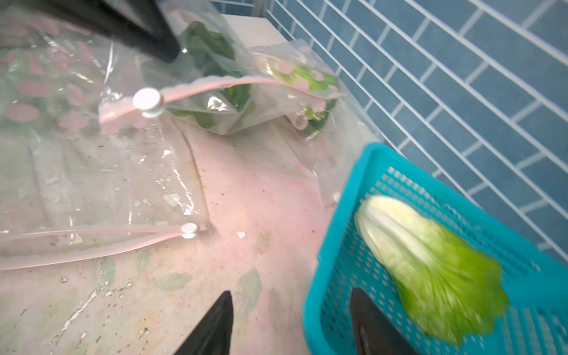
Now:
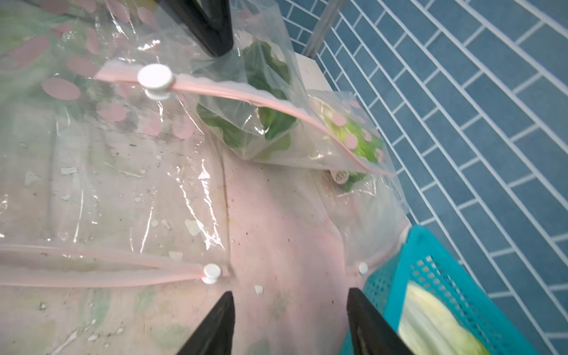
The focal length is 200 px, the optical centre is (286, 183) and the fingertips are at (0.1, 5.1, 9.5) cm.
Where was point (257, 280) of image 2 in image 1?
[239, 228]
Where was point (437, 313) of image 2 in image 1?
[401, 213]
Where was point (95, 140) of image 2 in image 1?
[67, 150]
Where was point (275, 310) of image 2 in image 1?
[259, 247]
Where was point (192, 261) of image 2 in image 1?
[176, 224]
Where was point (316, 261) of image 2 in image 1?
[293, 203]
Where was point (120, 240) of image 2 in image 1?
[111, 221]
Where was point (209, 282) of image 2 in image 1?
[189, 236]
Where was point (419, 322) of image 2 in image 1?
[383, 223]
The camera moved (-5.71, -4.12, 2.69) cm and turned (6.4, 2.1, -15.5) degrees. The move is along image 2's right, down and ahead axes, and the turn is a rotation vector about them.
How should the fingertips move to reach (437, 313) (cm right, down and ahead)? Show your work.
Same point in image 1: (401, 213)
Lens distortion: small
Without the rotation = (401, 213) rotated by (-6.4, -2.1, 15.5) degrees = (380, 265)
Parallax in x = 380 - 437 = -57 px
Pixels from centre = 380 - 286 = 94 px
Depth = (focal length × move right - pixels from centre × move ahead) / parallax = (200 × (-5.71) - 94 × 2.69) / (-57) = (-1142 - 252.86) / (-57) = -1394.86 / (-57) = 24.5 cm
Right of the camera ≈ 18.5 cm
Down from the camera ≈ 14.8 cm
Offset = (right, down, depth) - fingertips = (18.5, 14.8, 24.5) - (0.1, 5.1, 9.5) = (18.4, 9.7, 15.0) cm
Between the fingers? no
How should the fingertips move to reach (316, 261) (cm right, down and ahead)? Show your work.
Same point in image 1: (293, 203)
Lens distortion: small
Without the rotation = (293, 203) rotated by (-6.4, -2.1, 15.5) degrees = (277, 226)
Parallax in x = 277 - 316 = -39 px
Pixels from centre = 277 - 286 = -9 px
Depth = (focal length × move right - pixels from centre × move ahead) / parallax = (200 × (-5.71) - (-9) × 2.69) / (-39) = (-1142 - (-24.21)) / (-39) = -1117.79 / (-39) = 28.7 cm
Right of the camera ≈ 4.2 cm
Down from the camera ≈ 10.4 cm
Offset = (right, down, depth) - fingertips = (4.2, 10.4, 28.7) - (0.1, 5.1, 9.5) = (4.1, 5.3, 19.2) cm
Between the fingers? no
